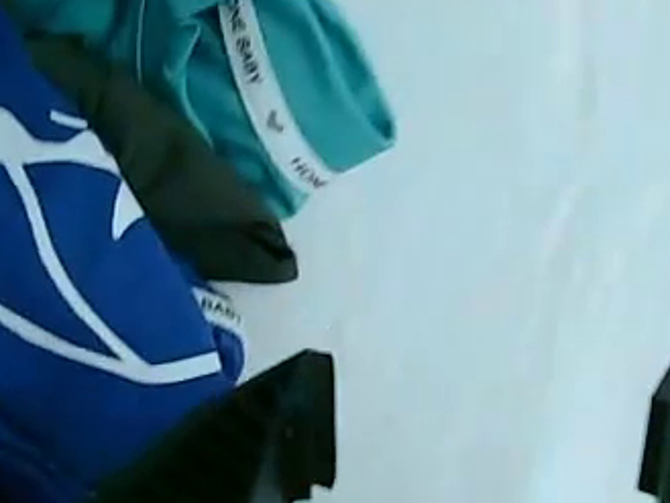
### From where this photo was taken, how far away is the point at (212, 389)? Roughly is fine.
Around 8 inches.

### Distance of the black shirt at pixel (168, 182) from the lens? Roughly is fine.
That's 9 inches.

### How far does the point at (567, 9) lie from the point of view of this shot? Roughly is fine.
It's about 9 inches away.

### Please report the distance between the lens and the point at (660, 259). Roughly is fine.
9 inches, roughly.

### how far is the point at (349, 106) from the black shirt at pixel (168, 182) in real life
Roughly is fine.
roughly 2 inches

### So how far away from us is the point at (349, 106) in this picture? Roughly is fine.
It's about 9 inches away.

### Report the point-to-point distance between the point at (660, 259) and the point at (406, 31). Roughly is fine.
roughly 4 inches

